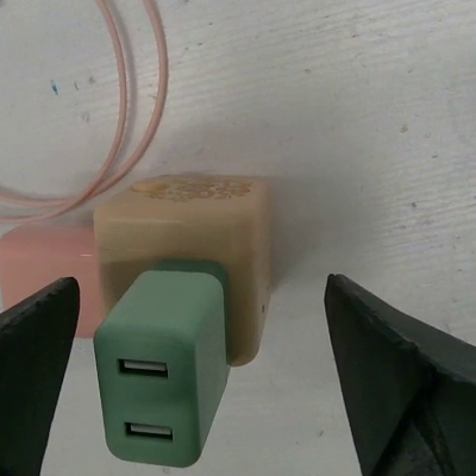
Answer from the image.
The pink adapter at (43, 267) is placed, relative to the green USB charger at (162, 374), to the left in this shot.
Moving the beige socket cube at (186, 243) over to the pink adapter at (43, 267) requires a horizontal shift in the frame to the left.
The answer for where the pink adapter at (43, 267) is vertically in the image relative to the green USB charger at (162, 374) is up.
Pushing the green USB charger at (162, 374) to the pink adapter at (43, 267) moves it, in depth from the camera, farther
